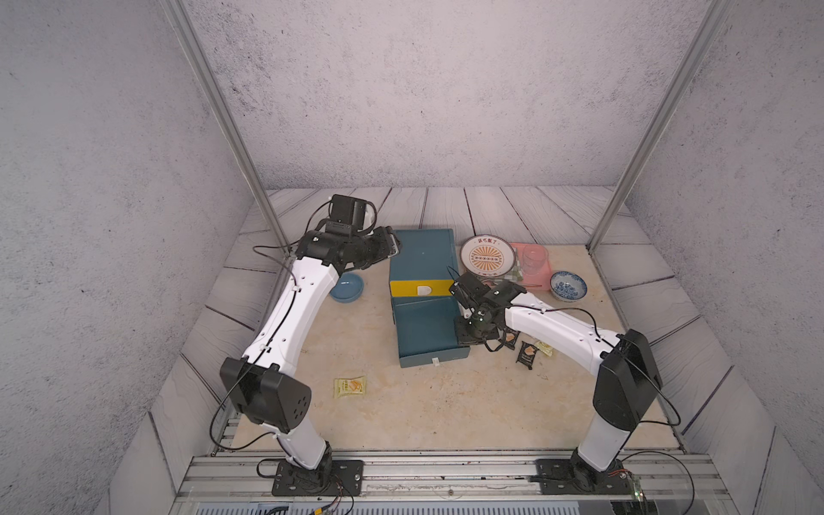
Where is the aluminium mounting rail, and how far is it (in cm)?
(389, 477), 76.1 cm
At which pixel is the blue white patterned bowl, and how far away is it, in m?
(567, 286), 1.089 m
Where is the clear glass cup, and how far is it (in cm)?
(534, 256), 114.5 cm
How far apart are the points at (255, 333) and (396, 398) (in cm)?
52.9
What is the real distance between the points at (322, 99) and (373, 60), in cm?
17.3
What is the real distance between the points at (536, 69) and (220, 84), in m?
0.809
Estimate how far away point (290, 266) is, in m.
1.213
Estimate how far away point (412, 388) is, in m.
0.890
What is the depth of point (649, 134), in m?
0.918
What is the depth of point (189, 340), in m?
0.757
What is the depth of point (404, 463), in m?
0.781
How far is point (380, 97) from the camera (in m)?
0.870
